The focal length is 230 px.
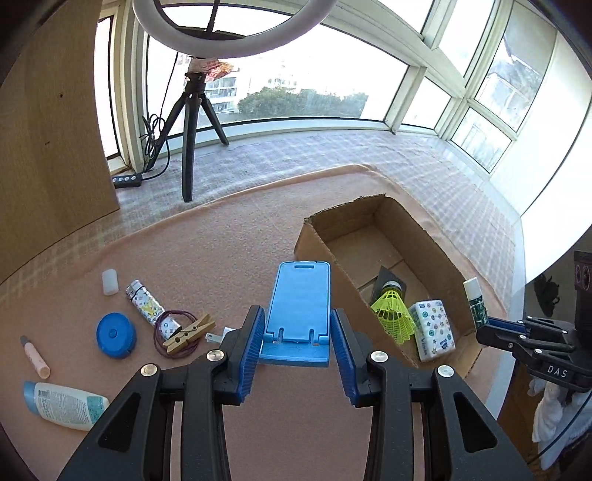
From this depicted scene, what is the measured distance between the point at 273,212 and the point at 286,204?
0.031 meters

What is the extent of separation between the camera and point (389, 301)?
0.247 metres

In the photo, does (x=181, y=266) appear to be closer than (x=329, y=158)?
Yes

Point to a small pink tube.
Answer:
[34, 357]

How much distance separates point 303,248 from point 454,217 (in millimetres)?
504

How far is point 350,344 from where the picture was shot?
0.087 meters

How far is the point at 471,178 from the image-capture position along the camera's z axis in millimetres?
879

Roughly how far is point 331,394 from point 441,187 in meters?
0.718

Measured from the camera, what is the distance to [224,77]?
390mm

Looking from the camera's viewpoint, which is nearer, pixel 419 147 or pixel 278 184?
pixel 278 184

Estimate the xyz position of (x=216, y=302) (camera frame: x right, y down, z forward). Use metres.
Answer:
(-0.093, 0.060, 0.248)

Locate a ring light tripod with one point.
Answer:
(192, 122)

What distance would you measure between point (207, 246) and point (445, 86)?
140.0 centimetres

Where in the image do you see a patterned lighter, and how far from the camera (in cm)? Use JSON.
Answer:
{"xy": [144, 303], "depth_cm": 21.2}

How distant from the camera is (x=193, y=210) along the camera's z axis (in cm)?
31.6

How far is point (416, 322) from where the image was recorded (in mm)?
260

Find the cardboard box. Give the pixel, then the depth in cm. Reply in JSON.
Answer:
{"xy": [322, 252], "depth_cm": 24.6}

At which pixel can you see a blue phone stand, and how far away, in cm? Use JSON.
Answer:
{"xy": [299, 307], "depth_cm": 13.0}

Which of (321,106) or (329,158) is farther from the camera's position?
(321,106)

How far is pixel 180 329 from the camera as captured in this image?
21.3 centimetres

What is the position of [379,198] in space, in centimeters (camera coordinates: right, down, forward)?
(13.2, -8.2, 34.4)

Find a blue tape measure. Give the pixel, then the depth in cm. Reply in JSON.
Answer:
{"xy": [115, 335], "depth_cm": 17.7}

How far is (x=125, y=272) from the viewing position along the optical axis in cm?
23.4
